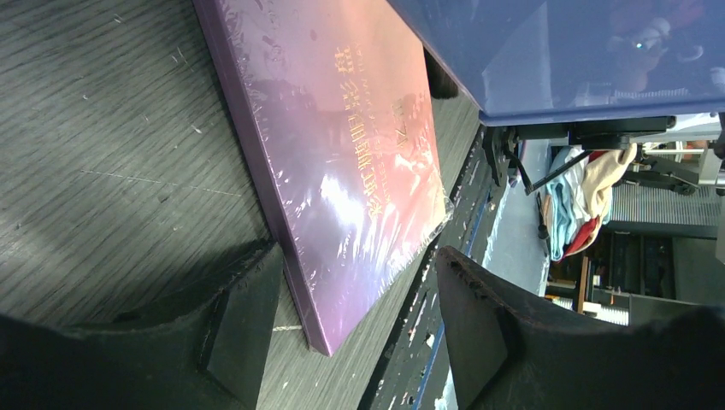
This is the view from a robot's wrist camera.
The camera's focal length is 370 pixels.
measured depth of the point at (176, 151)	116 mm.
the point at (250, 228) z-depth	142 mm.
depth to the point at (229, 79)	125 mm.
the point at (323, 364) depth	184 mm.
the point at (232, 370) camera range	92 mm.
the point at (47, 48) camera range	88 mm.
